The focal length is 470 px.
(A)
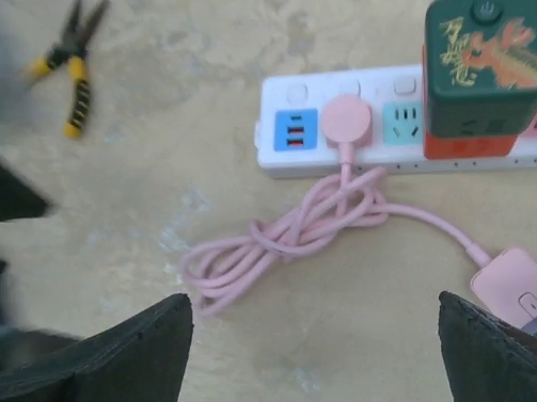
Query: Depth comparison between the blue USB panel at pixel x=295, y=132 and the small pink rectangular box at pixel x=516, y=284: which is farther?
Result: the blue USB panel
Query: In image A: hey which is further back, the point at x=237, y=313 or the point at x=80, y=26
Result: the point at x=80, y=26
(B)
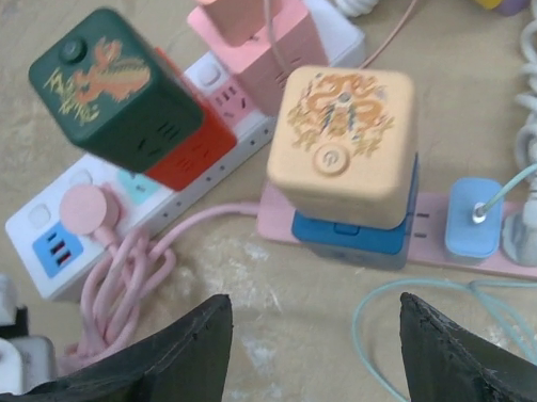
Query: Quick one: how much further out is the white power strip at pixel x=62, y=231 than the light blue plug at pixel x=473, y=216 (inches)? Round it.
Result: approx. 6 inches
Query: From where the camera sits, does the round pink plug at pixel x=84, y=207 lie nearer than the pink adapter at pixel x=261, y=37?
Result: no
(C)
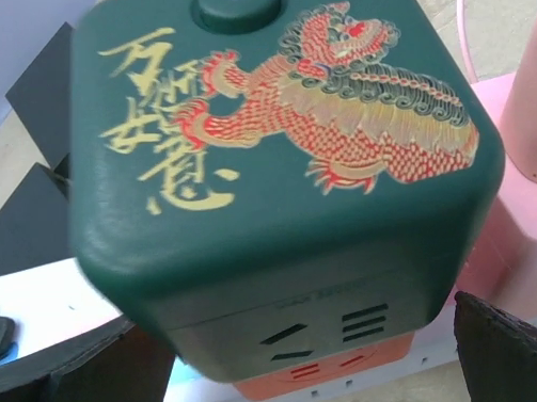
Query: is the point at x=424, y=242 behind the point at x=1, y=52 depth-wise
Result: no
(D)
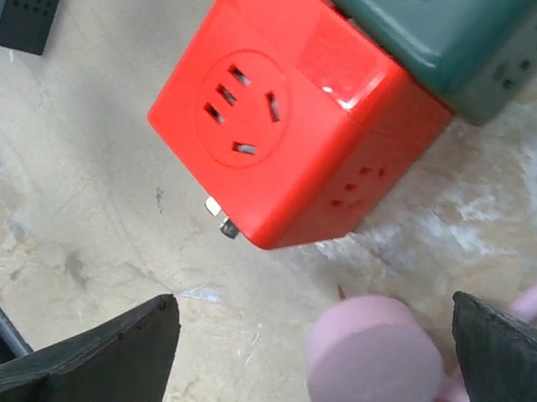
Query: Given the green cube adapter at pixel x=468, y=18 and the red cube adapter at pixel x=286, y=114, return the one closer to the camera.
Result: the green cube adapter
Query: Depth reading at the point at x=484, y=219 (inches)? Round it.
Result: approx. 6 inches
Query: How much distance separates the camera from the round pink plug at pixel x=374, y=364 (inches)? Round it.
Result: approx. 5 inches
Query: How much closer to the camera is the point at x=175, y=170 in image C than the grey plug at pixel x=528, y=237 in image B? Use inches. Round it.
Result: 7 inches
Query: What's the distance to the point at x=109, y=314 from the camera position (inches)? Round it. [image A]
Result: approx. 16 inches
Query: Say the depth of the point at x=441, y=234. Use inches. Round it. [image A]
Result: approx. 13 inches
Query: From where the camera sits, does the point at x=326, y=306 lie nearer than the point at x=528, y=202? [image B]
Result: no
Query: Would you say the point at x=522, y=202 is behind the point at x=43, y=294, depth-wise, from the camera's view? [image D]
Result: no
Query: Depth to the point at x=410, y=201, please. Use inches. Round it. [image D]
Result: approx. 6 inches
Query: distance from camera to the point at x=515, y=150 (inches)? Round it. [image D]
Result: approx. 6 inches
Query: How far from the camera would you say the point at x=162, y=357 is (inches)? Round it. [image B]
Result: approx. 4 inches
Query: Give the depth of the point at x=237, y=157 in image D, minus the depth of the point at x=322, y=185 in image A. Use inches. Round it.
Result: -8 inches
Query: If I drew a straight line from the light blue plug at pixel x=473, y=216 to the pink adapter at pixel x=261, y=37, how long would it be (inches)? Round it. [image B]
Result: approx. 6 inches
